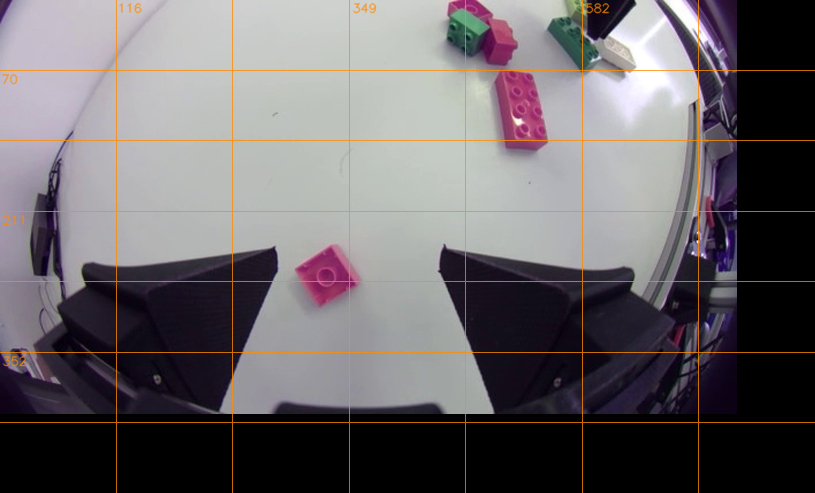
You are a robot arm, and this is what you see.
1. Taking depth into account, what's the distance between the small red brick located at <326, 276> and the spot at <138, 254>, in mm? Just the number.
240
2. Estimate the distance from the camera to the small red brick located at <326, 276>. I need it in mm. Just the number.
165
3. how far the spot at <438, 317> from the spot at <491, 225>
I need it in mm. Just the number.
77
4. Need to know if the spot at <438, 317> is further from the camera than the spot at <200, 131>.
nope
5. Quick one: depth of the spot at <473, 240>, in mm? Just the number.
172
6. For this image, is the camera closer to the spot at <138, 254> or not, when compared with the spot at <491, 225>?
nope
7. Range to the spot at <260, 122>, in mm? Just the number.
218
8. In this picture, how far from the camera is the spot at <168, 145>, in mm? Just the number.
235
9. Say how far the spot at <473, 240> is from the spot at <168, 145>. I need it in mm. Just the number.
312
